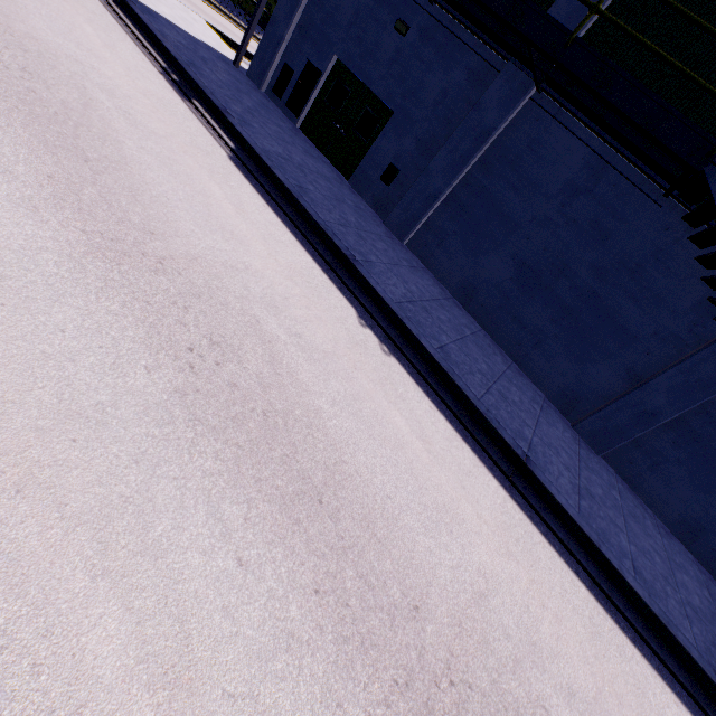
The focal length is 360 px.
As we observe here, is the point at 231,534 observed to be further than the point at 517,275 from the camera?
No

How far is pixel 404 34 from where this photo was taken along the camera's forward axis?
33.3ft

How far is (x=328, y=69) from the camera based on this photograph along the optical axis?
11656mm

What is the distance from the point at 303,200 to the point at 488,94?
5.79 meters

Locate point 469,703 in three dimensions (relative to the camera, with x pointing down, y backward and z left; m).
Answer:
(2.87, -2.98, -0.93)

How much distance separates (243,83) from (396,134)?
560 cm

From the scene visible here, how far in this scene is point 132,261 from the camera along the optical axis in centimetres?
386

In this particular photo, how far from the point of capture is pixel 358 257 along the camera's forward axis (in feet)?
25.2

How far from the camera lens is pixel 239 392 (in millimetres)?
3611

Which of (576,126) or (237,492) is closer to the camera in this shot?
(237,492)

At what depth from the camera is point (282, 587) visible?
265 cm

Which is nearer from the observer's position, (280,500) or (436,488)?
(280,500)

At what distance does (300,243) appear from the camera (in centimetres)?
695

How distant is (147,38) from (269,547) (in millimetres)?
12434

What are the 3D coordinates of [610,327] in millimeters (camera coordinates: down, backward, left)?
(-761, -8852, -6238)

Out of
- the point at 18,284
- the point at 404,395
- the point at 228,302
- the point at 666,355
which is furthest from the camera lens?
the point at 666,355

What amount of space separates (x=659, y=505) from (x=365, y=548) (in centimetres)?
952

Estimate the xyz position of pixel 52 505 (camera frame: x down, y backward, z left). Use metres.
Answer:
(0.88, -2.15, 1.83)

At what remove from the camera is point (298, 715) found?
7.30ft

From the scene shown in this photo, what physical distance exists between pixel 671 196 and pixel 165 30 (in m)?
13.6

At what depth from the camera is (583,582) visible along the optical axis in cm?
533

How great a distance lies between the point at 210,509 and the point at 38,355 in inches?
67.4

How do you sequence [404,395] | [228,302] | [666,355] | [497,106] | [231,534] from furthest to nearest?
1. [497,106]
2. [666,355]
3. [404,395]
4. [228,302]
5. [231,534]
